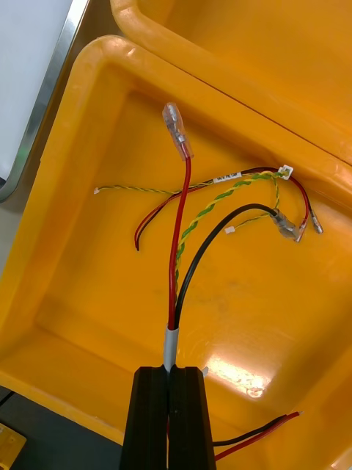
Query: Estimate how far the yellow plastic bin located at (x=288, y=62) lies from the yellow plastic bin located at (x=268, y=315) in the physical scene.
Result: 8.8 inches.
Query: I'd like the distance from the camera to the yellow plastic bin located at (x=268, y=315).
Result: 11.3 inches.
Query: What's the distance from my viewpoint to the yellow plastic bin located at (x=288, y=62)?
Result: 8.7 inches.
